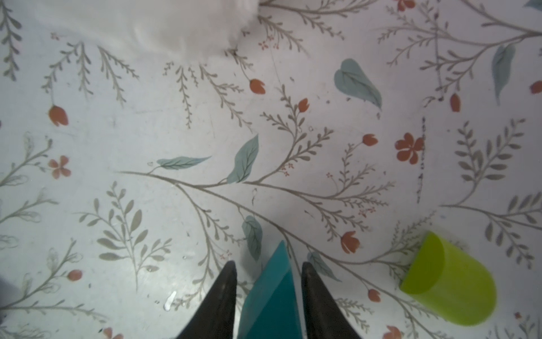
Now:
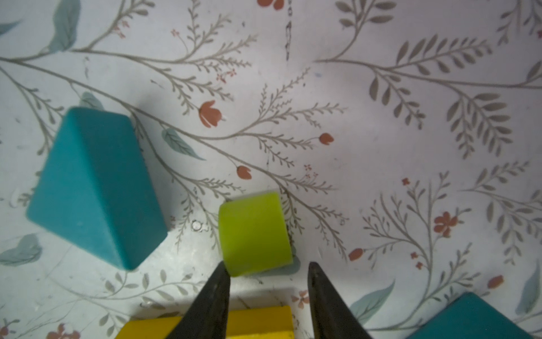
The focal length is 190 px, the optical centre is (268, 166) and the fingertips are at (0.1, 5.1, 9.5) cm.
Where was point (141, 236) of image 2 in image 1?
out of view
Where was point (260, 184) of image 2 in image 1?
[387, 307]
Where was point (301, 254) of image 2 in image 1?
out of view
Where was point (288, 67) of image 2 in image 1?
[418, 209]
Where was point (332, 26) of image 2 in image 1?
[455, 179]
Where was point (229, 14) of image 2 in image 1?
[374, 165]
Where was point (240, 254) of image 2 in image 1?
out of view
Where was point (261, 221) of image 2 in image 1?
out of view
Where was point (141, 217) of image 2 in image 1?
out of view
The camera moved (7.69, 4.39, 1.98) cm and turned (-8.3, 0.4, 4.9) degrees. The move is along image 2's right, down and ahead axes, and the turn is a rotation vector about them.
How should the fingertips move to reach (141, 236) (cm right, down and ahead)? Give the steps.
Match in image 1: out of view, so can't triangulate
Depth: about 8.0 cm
Right of the camera: about -5.4 cm
Down from the camera: about 2.8 cm
From the fingertips = (right, down, depth) - fingertips = (-5.4, 2.8, 8.0) - (0.1, 5.1, 9.5) = (-5.5, -2.3, -1.5) cm
Between the fingers? no
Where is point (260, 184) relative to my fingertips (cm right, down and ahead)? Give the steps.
Match in image 1: (387, 307)
Lens distortion: small
Corrected for the turn = (387, 307) rotated by (8.3, -0.4, -4.9) degrees = (385, 258)
Parallax in x = 385 - 260 = 125 px
Pixels from centre = 385 - 268 = 117 px
Depth = (focal length * move right - pixels from centre * move ahead) / parallax = (190 * 7.69 - 117 * 1.98) / 125 = (1461.1 - 231.66) / 125 = 1229.44 / 125 = 9.8 cm
Right of the camera = (x - centre x) * depth / focal length = (260 - 268) * 9.8 / 190 = -0.4 cm
Down from the camera = (y - centre y) * depth / focal length = (184 - 166) * 9.8 / 190 = 0.9 cm
From the fingertips = (right, down, depth) - fingertips = (-0.4, 0.9, 9.8) - (0.1, 5.1, 9.5) = (-0.5, -4.2, 0.3) cm
Between the fingers? no
